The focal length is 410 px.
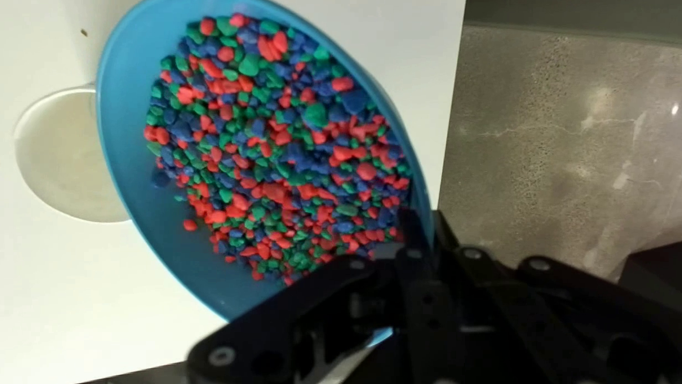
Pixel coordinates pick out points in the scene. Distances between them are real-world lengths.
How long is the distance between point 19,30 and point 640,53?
1748 mm

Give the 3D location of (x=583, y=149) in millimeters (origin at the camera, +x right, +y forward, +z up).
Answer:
(933, 1560, 162)

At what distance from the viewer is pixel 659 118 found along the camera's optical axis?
5.249ft

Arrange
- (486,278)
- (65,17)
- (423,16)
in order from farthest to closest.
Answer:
(423,16), (65,17), (486,278)

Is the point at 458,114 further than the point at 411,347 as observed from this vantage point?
Yes

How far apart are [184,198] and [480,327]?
0.182 meters

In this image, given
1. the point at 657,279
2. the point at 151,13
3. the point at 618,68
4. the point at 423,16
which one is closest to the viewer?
the point at 151,13

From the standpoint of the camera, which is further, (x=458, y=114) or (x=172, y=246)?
(x=458, y=114)

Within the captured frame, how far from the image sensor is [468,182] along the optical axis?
1485 mm

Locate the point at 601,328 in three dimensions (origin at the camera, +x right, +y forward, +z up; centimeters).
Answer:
(6.7, 10.4, -3.5)

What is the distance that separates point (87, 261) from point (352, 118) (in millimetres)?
346

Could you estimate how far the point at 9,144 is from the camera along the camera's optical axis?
0.327 meters

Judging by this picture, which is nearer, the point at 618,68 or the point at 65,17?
the point at 65,17

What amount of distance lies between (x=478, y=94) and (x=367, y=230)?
4.120 feet

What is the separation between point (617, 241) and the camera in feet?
6.238

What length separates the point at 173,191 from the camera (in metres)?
0.229

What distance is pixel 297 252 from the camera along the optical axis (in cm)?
22.3

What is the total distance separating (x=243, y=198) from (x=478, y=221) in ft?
4.919

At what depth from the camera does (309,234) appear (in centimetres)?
21.5

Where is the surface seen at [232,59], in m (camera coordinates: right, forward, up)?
(-0.048, 0.180, 0.059)

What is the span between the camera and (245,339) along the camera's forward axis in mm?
89

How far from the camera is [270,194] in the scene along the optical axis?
0.684ft

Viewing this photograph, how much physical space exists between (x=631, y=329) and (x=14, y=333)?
1.690 ft
